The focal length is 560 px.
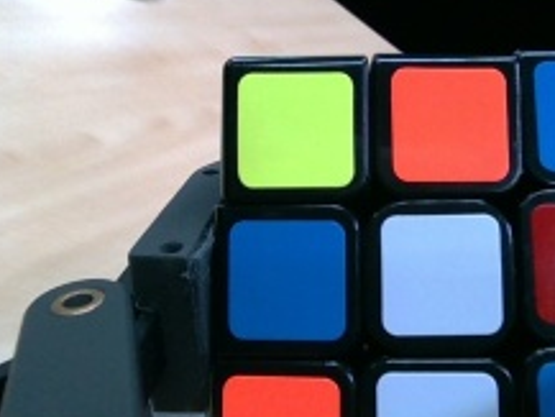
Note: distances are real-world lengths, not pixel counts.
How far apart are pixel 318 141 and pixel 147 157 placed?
0.821 ft

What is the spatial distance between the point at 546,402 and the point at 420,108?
0.04 metres

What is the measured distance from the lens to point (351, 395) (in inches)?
2.97

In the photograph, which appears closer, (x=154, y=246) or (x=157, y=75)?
(x=154, y=246)

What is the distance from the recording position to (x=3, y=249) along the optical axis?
0.24m

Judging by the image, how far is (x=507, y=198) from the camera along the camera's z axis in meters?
0.08

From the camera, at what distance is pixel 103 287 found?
0.256 feet

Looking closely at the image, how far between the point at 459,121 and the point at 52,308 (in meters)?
0.06

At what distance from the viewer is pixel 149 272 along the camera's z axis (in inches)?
3.04

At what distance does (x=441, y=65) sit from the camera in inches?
3.05

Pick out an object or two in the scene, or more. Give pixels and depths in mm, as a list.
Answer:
- cube (438, 275): 75 mm

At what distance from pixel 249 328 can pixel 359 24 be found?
570 millimetres

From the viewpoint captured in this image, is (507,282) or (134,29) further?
(134,29)

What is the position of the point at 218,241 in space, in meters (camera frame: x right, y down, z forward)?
(-0.008, 0.005, 0.082)

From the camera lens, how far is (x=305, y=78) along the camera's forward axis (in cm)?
8.1

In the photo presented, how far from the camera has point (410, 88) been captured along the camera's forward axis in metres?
0.08

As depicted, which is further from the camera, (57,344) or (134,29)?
(134,29)

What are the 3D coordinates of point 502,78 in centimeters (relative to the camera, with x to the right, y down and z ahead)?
(3.2, -1.9, 7.5)
